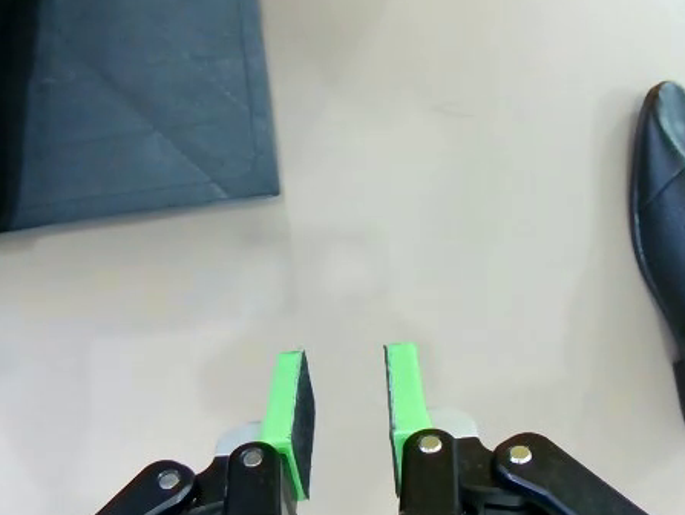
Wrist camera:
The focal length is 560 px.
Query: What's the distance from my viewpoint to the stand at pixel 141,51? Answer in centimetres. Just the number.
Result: 25.9
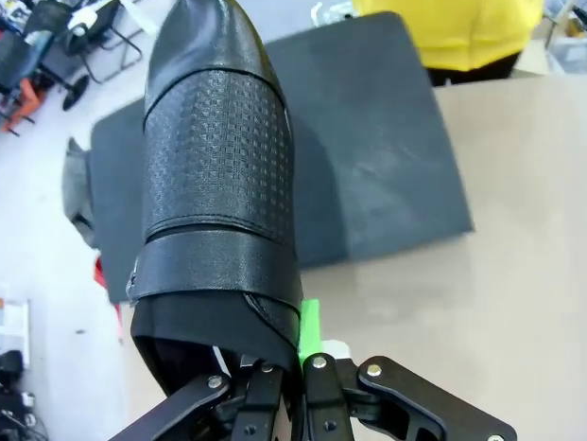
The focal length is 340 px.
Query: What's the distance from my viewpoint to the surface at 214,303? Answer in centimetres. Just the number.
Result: 10.2
